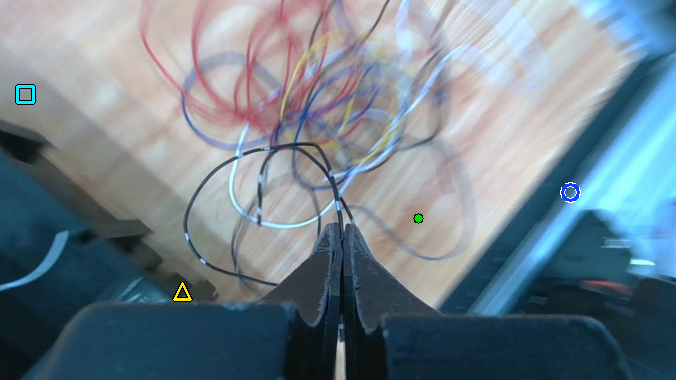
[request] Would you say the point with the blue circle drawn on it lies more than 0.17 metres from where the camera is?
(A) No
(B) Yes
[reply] B
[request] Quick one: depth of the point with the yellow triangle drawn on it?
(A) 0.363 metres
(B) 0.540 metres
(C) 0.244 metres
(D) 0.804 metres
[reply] C
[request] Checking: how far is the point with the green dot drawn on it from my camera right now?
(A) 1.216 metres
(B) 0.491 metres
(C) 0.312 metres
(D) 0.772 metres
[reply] C
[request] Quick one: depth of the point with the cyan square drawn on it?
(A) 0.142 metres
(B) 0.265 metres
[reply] B
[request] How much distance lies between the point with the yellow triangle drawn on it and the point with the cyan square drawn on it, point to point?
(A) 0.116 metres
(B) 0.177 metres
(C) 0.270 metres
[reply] B
